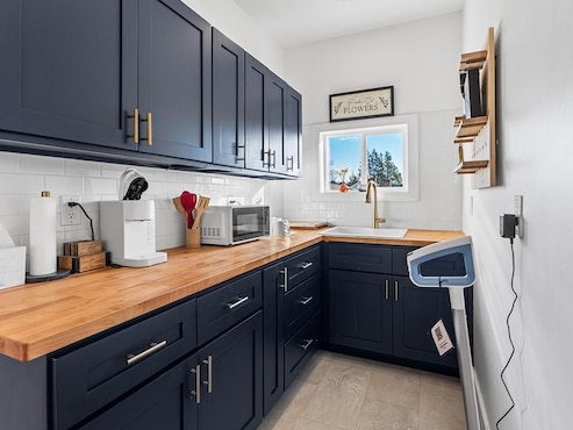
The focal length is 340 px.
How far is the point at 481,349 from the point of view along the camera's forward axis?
6.15ft

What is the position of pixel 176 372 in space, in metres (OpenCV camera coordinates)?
(-0.37, 0.53, 1.16)

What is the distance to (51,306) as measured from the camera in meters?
1.00

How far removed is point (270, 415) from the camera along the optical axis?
1.94 meters

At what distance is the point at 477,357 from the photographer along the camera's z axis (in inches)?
82.0

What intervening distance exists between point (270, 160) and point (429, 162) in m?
1.44

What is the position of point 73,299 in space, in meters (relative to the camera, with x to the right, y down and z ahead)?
(-0.65, 0.26, 1.07)

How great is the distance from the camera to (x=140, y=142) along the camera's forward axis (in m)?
1.47

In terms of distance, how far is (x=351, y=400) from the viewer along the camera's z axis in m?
2.07

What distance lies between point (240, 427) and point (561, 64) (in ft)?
5.62

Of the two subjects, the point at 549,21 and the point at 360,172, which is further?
the point at 360,172

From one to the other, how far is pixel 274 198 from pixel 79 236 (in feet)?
6.67

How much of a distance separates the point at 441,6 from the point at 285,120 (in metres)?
1.58

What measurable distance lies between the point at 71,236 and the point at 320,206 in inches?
89.5

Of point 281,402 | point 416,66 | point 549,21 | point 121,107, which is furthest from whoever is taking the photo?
point 416,66

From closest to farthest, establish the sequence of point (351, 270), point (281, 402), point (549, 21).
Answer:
point (549, 21)
point (281, 402)
point (351, 270)

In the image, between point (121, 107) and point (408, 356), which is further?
point (408, 356)

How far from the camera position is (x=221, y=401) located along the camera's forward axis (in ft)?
4.59

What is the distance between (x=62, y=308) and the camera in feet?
3.21

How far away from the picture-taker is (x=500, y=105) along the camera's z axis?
4.44 feet

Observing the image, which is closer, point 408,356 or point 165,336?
point 165,336

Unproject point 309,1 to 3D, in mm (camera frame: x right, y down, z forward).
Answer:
(187, -1685, 2683)

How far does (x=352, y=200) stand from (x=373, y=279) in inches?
39.9
